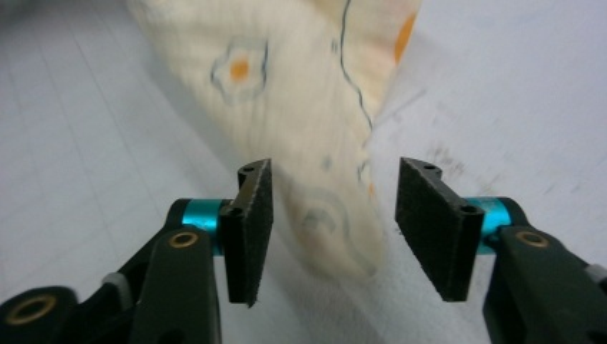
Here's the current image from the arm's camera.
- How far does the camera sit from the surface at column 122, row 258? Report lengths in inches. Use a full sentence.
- Looking through the camera, the surface at column 122, row 258 is about 5.3 inches away.
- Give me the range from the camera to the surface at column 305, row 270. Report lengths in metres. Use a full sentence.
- The surface at column 305, row 270 is at a depth of 0.122 metres.
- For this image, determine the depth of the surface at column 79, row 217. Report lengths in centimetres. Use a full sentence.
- Along the camera's viewing axis, the surface at column 79, row 217 is 14.9 centimetres out.
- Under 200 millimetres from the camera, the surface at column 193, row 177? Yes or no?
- Yes
